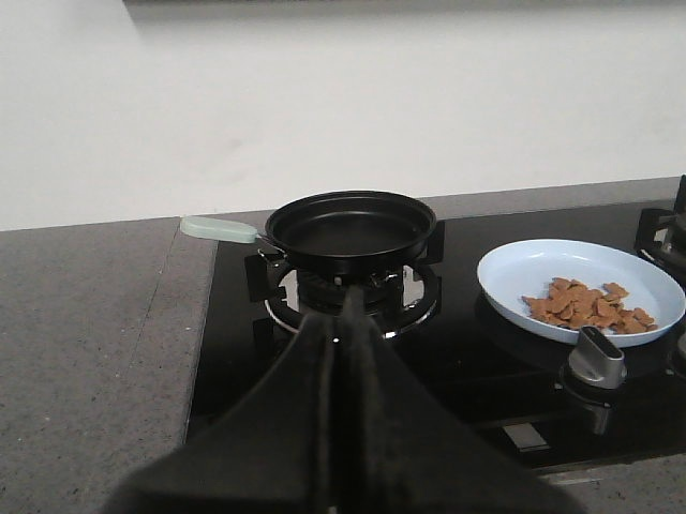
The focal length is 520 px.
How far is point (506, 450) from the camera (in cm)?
35.8
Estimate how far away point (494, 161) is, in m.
0.807
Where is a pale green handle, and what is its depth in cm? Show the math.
Location: (200, 227)
Endpoints: (180, 224), (258, 235)
Size in the image = √((258 − 180)² + (235 − 224)²) = 79 px
True size ≈ 6.6 cm
Depth = focal length × true size ÷ size in the image = 520 × 6.6 ÷ 79 = 43.4 cm
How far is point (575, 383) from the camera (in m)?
0.409
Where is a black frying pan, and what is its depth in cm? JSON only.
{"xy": [344, 232], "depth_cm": 55.0}
